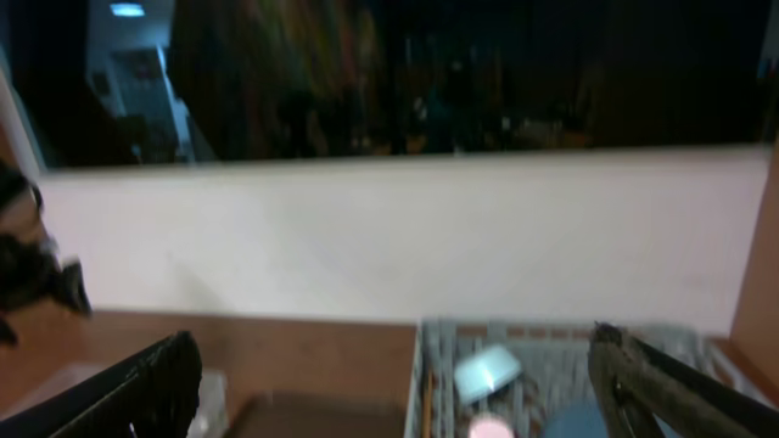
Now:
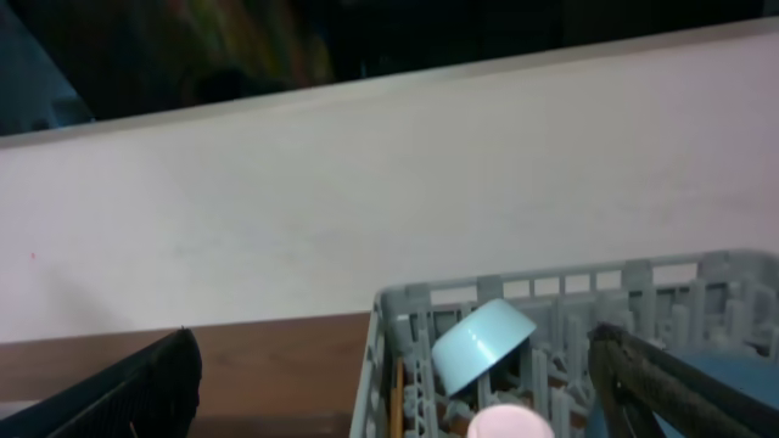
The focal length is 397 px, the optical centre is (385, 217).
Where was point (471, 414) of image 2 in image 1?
[473, 415]
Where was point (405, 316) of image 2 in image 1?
[437, 341]
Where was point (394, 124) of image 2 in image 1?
[443, 197]
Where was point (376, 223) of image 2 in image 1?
[421, 263]
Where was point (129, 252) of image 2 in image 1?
[238, 259]
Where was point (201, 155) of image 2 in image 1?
[298, 200]
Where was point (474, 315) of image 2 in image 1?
[485, 353]
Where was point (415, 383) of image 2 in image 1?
[440, 388]
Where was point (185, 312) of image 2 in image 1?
[273, 305]
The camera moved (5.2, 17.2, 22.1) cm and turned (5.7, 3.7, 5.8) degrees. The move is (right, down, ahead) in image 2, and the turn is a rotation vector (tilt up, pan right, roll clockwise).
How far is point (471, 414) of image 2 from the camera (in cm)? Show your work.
Same point in image 1: (473, 415)
Lens distortion: small
Corrected for the turn = (473, 415) rotated by (-5.7, -3.7, -5.8) degrees = (473, 454)
Disparity in y = 454 − 414 = 40 px
Pixels from centre = 454 − 217 = 237 px
Depth = (focal length × move down − pixels from centre × move ahead) ÷ disparity = (397 × 17.2 − 237 × 22.1) ÷ 40 = (6828.4 − 5237.7) ÷ 40 = 1590.7 ÷ 40 = 39.8 cm
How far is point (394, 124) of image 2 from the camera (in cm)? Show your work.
Same point in image 1: (443, 197)
Lens distortion: small
Corrected for the turn = (443, 197) rotated by (-5.7, -3.7, -5.8) degrees = (417, 232)
Disparity in y = 232 − 124 = 108 px
Pixels from centre = 232 − 217 = 15 px
Depth = (focal length × move down − pixels from centre × move ahead) ÷ disparity = (397 × 17.2 − 15 × 22.1) ÷ 108 = (6828.4 − 331.5) ÷ 108 = 6496.9 ÷ 108 = 60.2 cm
